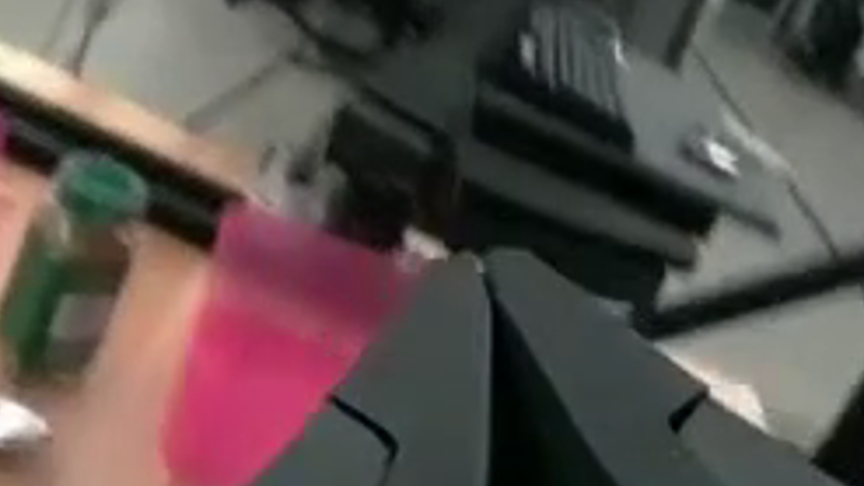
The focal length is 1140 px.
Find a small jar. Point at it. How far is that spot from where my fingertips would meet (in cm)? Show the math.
Where the fingertips would meet: pixel (475, 299), depth ≈ 11.0 cm
Small jar: pixel (68, 277), depth ≈ 54.4 cm
Forward = object depth − fingertip depth = 54.4 − 11.0 = 43.4 cm
Right of the fingertips ≈ -15.5 cm
Down from the fingertips ≈ 6.6 cm
Straight-line distance = √(forward² + right² + down²) = √(43.4² + (-15.5)² + 6.6²) = 46.6 cm
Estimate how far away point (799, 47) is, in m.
4.974
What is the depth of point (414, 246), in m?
0.811
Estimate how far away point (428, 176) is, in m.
0.735
